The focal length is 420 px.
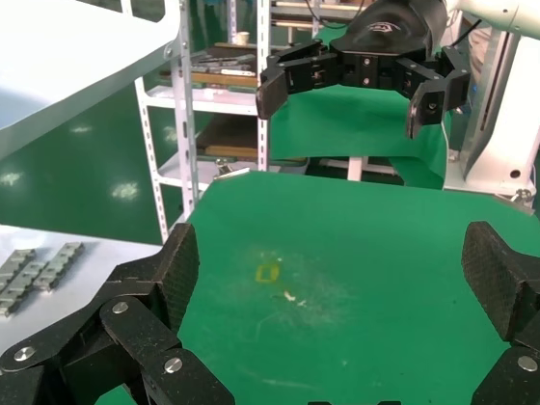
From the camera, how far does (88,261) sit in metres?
0.766

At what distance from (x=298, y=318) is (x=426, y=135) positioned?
96.4cm

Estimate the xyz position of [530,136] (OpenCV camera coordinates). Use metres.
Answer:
(1.158, -0.293, 1.775)

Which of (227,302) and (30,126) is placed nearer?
(30,126)

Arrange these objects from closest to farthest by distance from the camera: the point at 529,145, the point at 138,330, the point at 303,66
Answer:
the point at 138,330 < the point at 303,66 < the point at 529,145

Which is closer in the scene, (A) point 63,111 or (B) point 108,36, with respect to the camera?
(A) point 63,111

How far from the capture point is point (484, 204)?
735 mm

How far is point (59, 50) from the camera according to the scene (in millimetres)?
507

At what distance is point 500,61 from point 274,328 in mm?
1776

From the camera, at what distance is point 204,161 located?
178.3 centimetres

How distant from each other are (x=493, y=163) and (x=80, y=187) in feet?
7.083

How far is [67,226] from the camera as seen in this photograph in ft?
6.982

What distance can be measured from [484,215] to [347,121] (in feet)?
2.270

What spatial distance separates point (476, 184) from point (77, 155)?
2340mm

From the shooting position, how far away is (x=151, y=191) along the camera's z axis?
7.864 ft

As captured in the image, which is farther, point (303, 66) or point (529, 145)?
point (529, 145)

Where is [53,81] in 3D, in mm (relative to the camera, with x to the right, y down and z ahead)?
(-219, -123, 443)

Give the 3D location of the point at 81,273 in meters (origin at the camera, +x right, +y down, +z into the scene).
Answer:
(-0.321, 0.122, 0.741)

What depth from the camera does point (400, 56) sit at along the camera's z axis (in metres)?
0.301

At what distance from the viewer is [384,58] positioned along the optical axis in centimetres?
30.2

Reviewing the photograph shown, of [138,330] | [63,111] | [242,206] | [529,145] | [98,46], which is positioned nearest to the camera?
[138,330]

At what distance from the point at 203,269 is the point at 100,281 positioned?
0.792ft

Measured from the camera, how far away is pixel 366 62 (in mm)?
308
